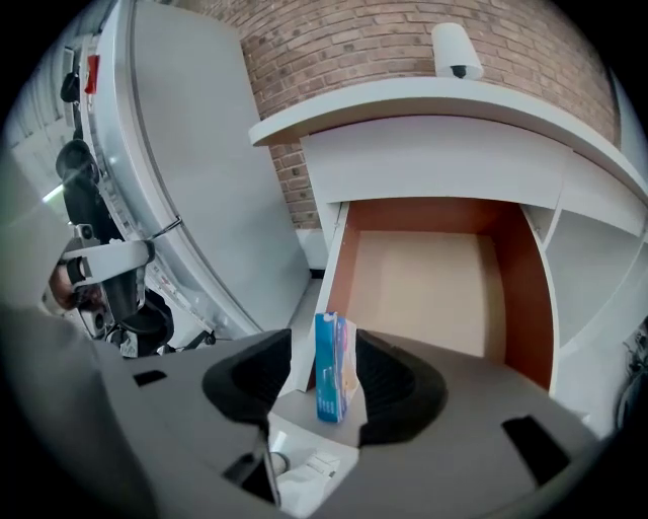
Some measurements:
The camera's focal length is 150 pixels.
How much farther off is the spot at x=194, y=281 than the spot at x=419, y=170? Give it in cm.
Close to 24.0 centimeters.
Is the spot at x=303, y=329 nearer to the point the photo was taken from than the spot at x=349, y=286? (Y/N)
N
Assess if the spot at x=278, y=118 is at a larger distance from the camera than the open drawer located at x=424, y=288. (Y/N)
N
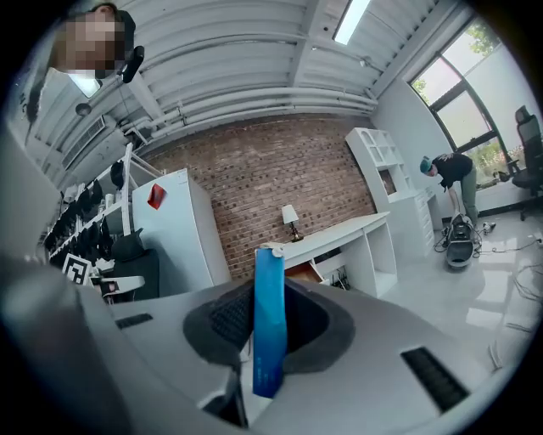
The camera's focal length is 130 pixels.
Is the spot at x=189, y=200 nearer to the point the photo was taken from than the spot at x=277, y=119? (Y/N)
Y
